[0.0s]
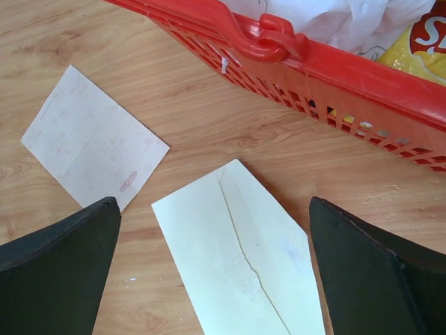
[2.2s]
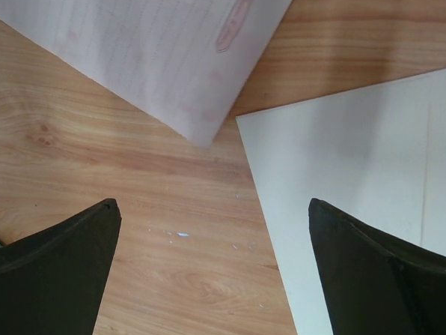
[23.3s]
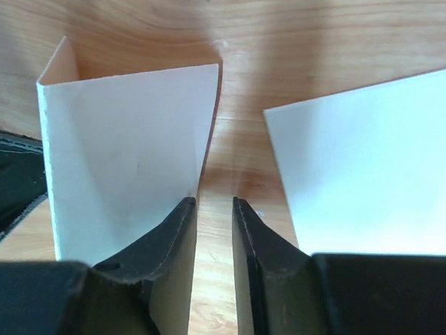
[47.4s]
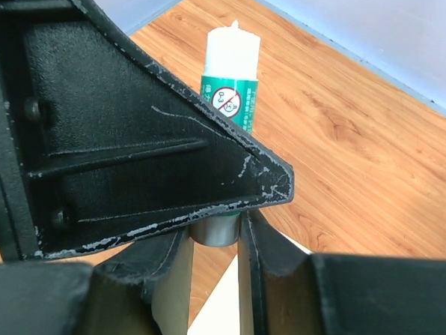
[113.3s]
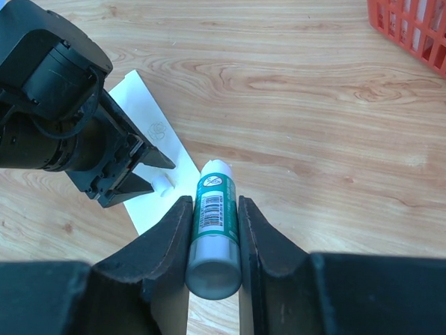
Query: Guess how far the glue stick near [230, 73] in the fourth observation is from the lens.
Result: 10.3 cm
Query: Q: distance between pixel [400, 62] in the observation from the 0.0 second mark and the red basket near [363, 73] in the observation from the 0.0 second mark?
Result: 13.8 cm
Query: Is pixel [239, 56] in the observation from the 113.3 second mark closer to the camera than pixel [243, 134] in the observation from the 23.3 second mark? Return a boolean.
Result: false
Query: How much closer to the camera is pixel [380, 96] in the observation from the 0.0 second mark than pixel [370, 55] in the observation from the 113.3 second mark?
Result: 24.0 cm
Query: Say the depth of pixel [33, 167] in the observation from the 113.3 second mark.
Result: 25.0 cm
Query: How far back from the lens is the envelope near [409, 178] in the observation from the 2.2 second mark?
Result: 16.9 cm
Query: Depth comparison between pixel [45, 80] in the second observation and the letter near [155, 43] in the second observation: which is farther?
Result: pixel [45, 80] in the second observation
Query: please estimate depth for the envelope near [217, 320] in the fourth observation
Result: 42.2 cm
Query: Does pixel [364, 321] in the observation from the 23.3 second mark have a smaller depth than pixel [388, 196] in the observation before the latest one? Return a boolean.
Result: true
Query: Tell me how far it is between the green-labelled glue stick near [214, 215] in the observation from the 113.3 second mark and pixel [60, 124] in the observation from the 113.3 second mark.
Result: 17.6 cm
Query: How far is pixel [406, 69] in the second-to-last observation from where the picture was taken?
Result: 61.1 cm
